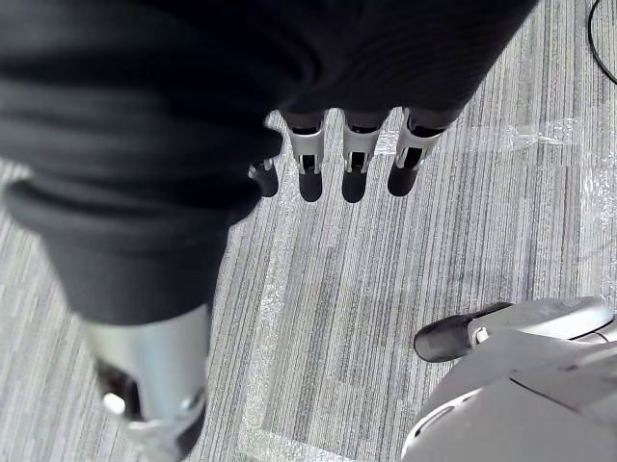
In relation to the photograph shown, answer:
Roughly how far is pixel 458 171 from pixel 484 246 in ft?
0.502

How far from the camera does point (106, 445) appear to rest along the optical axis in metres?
0.665

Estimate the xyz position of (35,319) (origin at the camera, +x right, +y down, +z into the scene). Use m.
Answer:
(-0.753, 0.218, 0.818)

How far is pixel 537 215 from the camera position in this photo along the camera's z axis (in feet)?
1.688

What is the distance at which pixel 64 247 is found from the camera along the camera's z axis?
54mm

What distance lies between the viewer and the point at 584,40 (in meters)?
0.542

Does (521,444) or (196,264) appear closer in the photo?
(196,264)

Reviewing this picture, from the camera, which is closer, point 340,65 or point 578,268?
point 340,65

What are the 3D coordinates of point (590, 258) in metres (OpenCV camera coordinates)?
(0.486, 0.027, 0.482)

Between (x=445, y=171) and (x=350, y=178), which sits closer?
(x=350, y=178)

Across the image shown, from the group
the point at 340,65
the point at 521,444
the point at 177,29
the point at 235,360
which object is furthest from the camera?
the point at 235,360

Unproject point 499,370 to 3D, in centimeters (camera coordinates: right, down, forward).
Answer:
(13.3, 8.5, 19.4)

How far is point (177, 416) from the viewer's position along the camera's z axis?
0.233ft

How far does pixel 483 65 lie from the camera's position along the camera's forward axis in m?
0.087

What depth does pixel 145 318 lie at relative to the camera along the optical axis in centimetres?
6.2

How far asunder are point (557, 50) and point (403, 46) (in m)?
0.757

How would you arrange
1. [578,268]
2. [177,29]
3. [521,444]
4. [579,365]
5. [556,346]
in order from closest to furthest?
[177,29] < [521,444] < [579,365] < [556,346] < [578,268]

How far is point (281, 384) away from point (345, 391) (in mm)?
127

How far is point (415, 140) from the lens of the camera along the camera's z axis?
0.467 ft

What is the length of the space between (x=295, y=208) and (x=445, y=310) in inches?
14.26

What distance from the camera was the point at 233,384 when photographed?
24.13 inches

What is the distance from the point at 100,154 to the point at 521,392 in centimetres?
21.8

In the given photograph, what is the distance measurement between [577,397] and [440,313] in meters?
0.407
